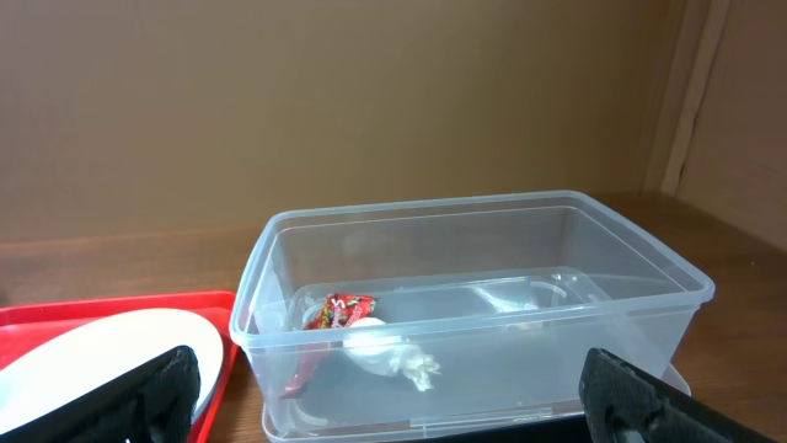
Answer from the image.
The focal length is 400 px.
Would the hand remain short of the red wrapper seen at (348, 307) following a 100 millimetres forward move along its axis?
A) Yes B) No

A

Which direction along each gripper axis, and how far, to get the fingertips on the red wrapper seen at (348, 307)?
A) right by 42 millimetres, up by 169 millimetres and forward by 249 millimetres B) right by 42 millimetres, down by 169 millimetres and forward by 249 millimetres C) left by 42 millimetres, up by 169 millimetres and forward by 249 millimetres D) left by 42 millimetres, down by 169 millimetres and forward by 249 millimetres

D

